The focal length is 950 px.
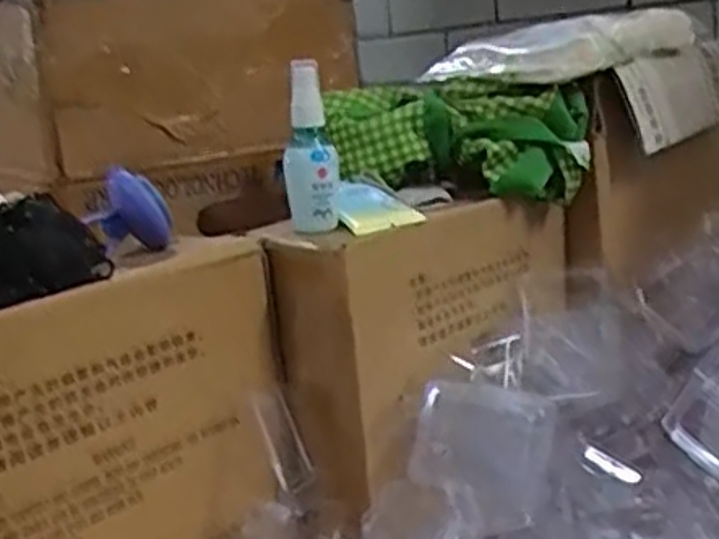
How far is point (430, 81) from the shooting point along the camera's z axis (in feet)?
2.582

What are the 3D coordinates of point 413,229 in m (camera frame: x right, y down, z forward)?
(0.040, -0.029, 0.700)

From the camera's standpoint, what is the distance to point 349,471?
65.5cm

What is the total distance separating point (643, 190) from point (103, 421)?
517 millimetres

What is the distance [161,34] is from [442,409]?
1.369ft

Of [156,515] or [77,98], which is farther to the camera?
[77,98]

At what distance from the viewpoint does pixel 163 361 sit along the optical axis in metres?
0.608

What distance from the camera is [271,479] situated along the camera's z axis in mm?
668

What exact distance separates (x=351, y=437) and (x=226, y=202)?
30.9cm

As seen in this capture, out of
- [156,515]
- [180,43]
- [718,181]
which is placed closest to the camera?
[156,515]

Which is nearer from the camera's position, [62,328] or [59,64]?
[62,328]

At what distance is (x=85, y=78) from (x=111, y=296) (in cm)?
27.8

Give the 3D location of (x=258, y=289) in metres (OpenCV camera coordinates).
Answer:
(-0.071, 0.014, 0.664)

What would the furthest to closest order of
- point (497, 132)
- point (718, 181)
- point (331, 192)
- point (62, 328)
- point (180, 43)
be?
point (718, 181) → point (180, 43) → point (497, 132) → point (331, 192) → point (62, 328)

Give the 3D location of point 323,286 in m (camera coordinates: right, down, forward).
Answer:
(-0.024, 0.012, 0.646)

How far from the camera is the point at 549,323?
0.740 m

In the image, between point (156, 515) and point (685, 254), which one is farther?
point (685, 254)

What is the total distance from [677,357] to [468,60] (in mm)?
296

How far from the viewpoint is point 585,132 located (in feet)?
2.596

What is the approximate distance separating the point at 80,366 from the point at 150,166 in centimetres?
36.4

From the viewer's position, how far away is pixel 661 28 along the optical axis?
81.6cm

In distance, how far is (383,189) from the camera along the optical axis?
0.754m

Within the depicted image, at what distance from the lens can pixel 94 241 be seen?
602 mm
